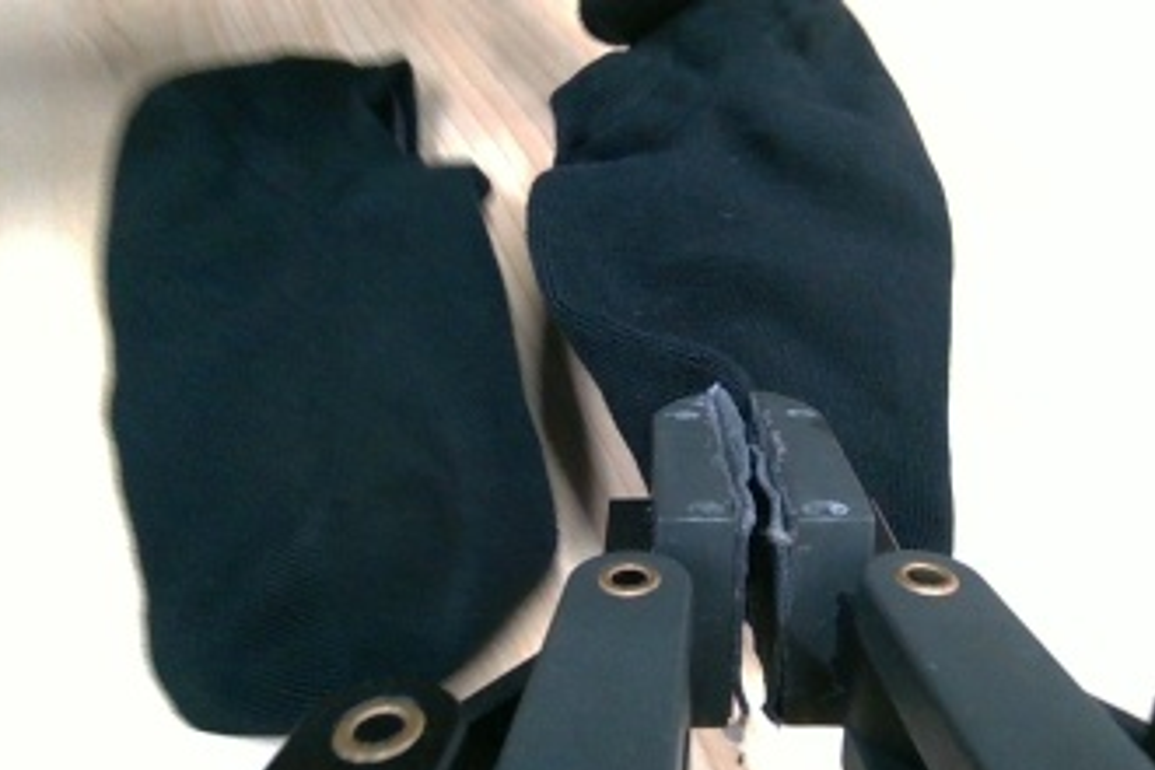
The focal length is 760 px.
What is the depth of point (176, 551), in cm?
12.5
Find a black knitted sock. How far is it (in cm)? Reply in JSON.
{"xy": [334, 481], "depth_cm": 12.8}
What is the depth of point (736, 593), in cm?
8.0
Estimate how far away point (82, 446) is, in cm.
15.2
